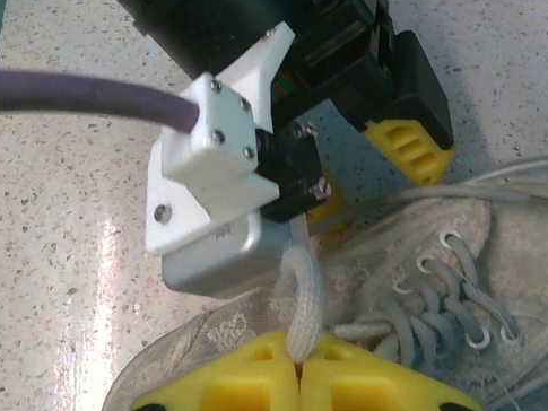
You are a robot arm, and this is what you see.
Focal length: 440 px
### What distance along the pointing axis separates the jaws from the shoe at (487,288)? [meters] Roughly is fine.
0.07

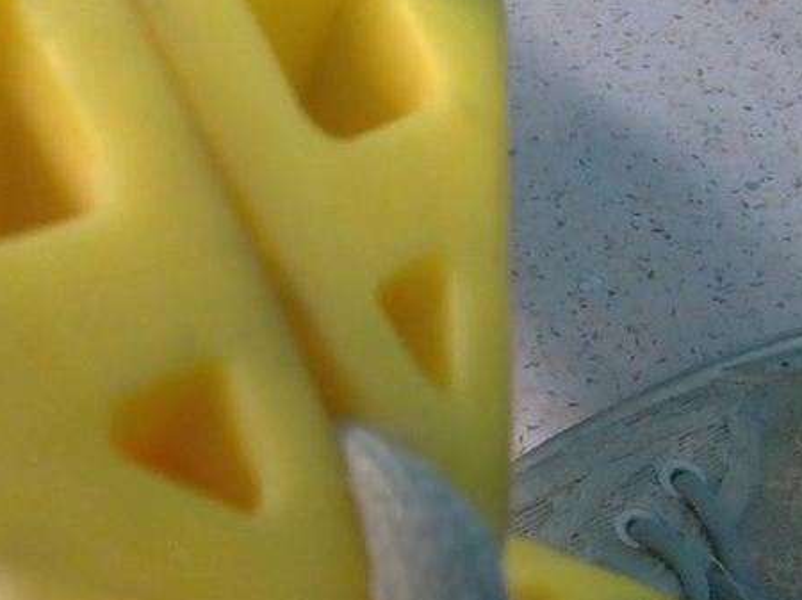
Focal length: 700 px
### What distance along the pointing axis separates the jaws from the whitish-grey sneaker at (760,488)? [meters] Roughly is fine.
0.04

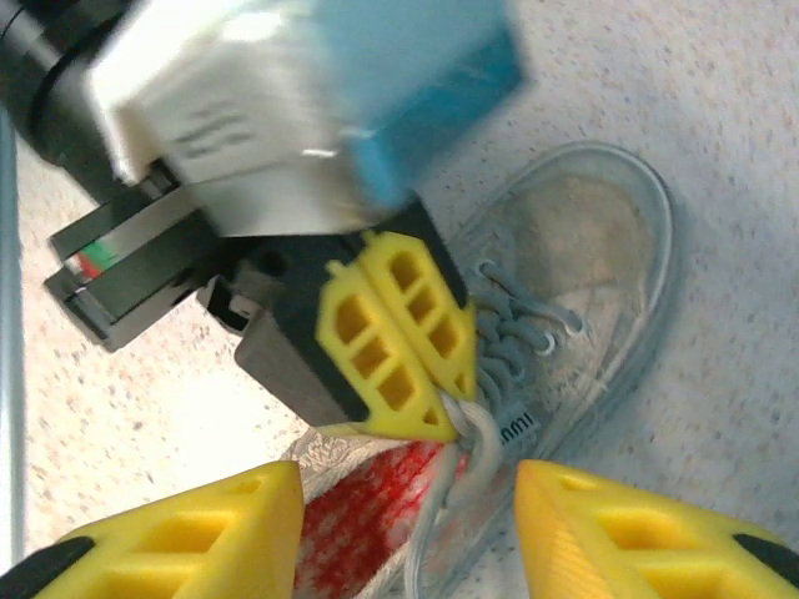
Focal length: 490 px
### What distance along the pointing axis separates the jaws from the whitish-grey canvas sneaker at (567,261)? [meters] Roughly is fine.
0.13

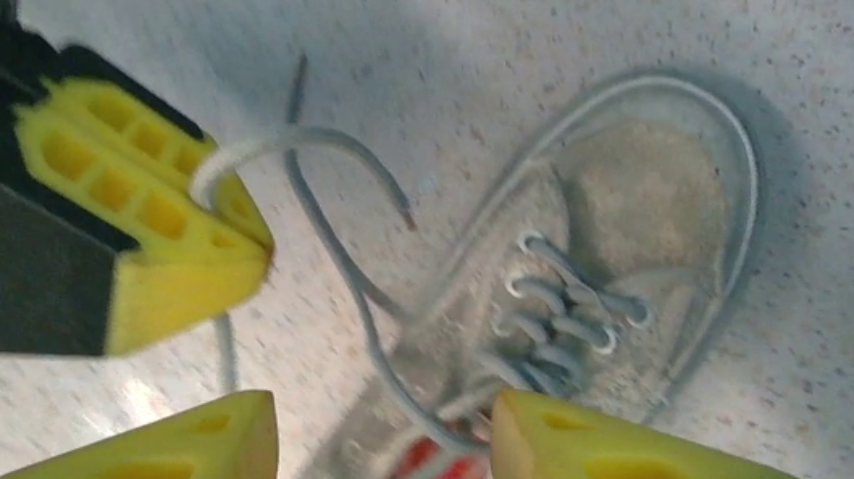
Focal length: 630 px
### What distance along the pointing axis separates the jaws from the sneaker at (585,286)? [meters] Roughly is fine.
0.10

